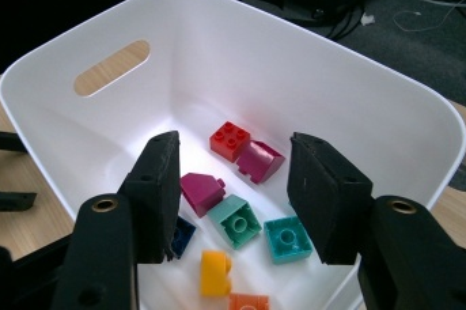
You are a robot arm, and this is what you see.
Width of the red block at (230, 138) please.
~1.3 in
